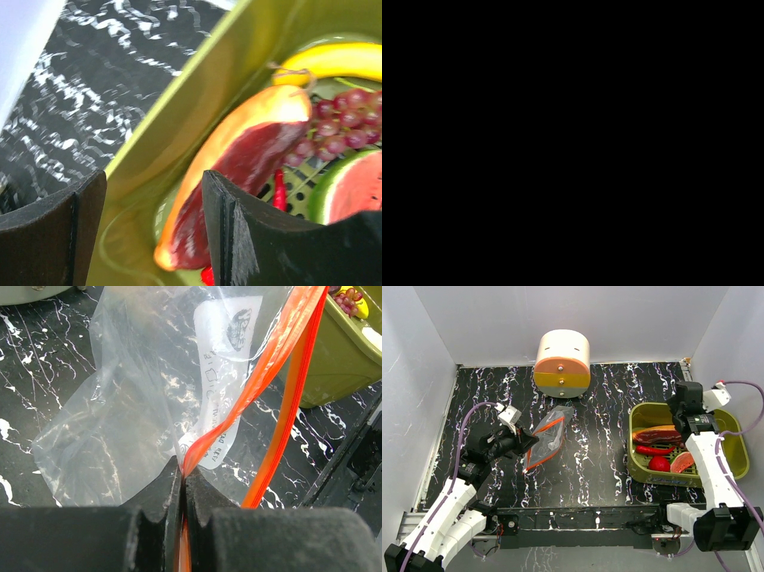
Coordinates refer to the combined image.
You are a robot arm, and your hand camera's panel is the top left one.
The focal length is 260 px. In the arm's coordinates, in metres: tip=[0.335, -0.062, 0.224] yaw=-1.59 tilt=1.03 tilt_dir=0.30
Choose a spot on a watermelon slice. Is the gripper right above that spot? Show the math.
Watermelon slice: at (353, 188)
Where the gripper would land: (233, 168)
Error right in the image ≈ 0.121 m
Error up in the image ≈ -0.017 m
Image right, in the arm's axes = (cos(yaw), sin(yaw)) = (cos(-1.59), sin(-1.59)) = (-0.019, -1.000)
Image up, in the arm's axes = (-sin(yaw), cos(yaw)) = (1.000, -0.019)
Move = error right · image right + error up · image up = 0.121 · (-0.019, -1.000) + (-0.017) · (1.000, -0.019) = (-0.019, -0.121) m
New position = tip + move = (0.335, -0.062) + (-0.019, -0.121) = (0.316, -0.183) m
Distance to move = √((-0.019)² + (-0.121)²) = 0.122 m
Lined up (within 0.02 m)? 0.122 ≥ 0.02, so no
